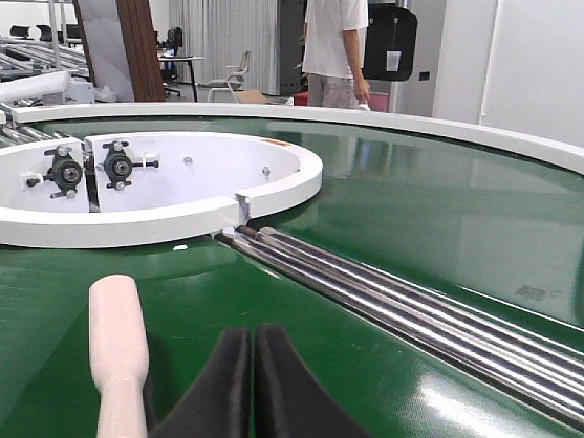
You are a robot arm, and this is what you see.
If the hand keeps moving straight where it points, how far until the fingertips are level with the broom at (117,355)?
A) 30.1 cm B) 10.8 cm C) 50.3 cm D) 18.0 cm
D
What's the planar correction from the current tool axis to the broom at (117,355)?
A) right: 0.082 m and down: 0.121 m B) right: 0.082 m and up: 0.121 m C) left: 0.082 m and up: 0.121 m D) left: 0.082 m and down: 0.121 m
D
